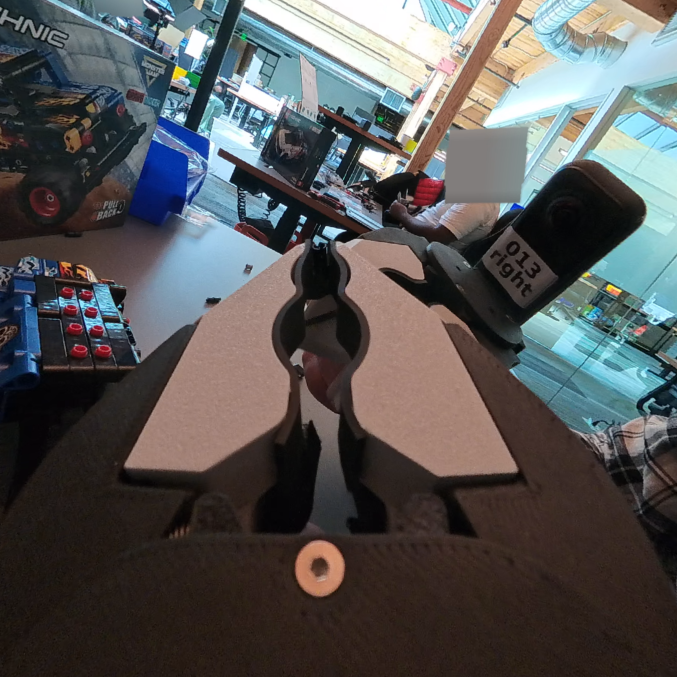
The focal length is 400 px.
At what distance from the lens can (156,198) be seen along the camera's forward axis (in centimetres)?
47.8

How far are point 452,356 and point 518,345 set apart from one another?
0.505ft

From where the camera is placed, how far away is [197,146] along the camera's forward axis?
620 millimetres

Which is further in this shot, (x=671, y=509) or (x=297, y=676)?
(x=671, y=509)

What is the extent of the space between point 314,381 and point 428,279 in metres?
0.089

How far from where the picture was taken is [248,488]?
0.072m

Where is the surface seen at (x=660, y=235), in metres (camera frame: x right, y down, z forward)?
(1.988, -0.657, 2.519)

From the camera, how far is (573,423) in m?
2.984

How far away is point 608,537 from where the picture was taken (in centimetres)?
6.1

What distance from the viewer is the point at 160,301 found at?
367 millimetres

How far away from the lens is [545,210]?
0.678ft

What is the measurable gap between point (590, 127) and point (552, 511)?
4661mm

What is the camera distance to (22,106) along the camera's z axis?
0.875 feet

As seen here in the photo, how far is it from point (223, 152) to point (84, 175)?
133.0cm

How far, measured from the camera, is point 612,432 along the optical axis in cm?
42.2

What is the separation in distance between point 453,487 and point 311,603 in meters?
0.027

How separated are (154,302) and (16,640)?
0.346 metres

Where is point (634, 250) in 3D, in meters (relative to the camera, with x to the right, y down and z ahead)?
(2.417, -0.749, 3.335)

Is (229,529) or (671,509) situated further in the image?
(671,509)

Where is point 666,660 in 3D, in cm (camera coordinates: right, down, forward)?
(3.6, 3.5, 5.2)
